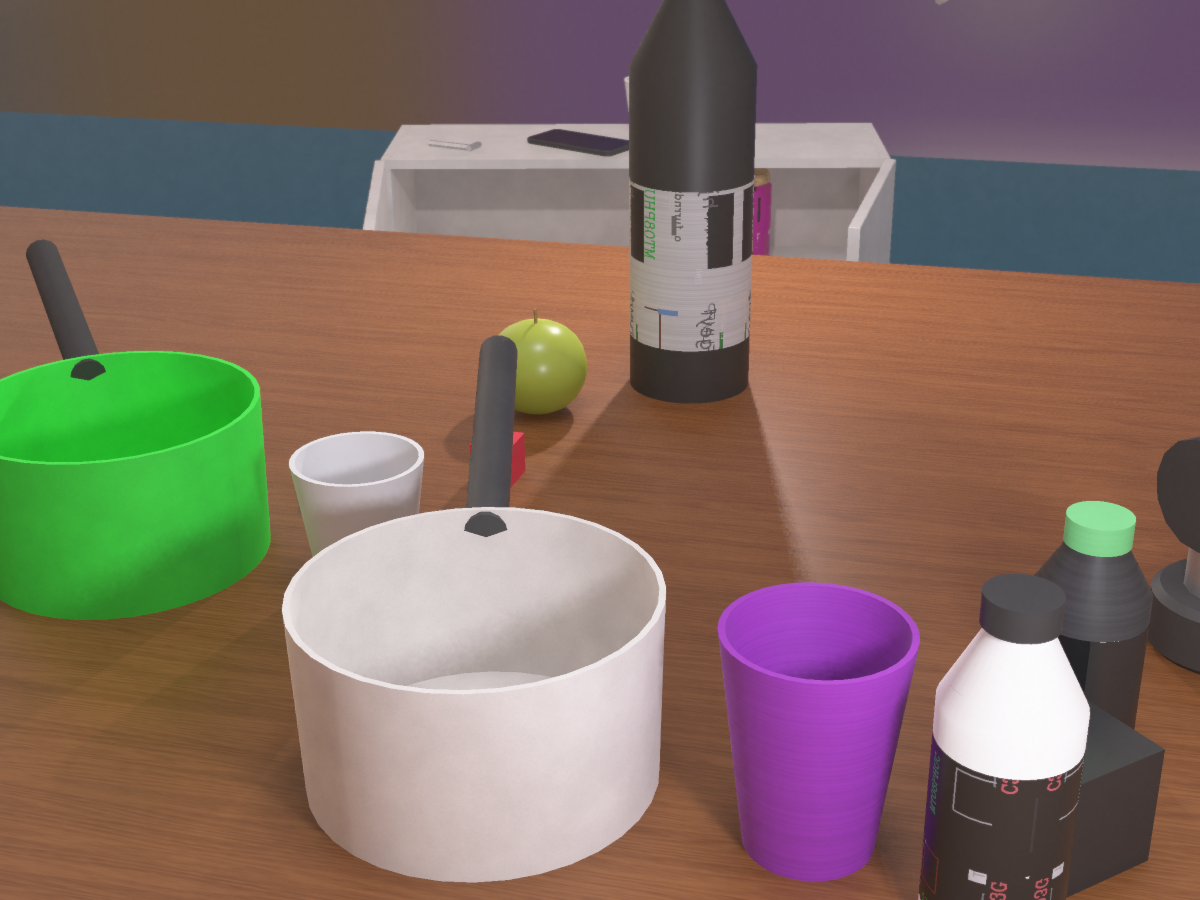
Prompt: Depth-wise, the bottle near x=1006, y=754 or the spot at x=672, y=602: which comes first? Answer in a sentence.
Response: The bottle near x=1006, y=754 is the nearer one.

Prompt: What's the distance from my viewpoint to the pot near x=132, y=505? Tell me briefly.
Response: Estimated at 875mm.

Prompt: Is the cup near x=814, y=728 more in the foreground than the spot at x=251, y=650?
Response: yes

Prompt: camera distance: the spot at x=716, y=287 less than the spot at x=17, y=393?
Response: no

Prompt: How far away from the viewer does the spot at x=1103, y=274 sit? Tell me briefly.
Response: 4140mm or so.

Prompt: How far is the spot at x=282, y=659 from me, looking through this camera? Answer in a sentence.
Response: I'd estimate 859mm.

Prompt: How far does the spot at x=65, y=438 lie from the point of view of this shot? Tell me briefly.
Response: Close to 1013mm.

